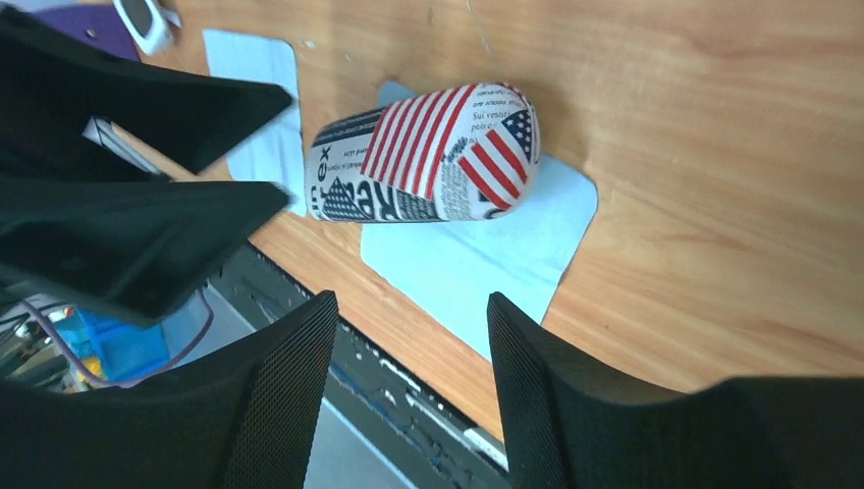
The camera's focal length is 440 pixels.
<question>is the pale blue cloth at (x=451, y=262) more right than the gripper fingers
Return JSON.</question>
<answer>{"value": true}</answer>
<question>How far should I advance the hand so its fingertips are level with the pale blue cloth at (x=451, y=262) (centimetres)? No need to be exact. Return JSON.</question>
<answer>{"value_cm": 8}</answer>
